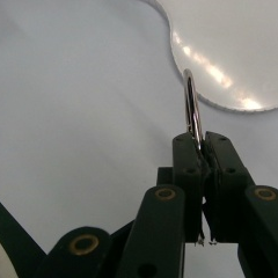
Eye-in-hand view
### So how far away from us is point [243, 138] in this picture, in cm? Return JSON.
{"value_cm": 25.7}

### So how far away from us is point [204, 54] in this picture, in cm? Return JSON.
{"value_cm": 26.0}

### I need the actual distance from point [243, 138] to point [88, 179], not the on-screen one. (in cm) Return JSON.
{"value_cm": 18.0}

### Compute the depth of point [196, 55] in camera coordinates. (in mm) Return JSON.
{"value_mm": 263}

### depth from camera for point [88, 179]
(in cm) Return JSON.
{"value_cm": 29.8}

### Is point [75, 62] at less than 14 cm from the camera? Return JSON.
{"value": false}

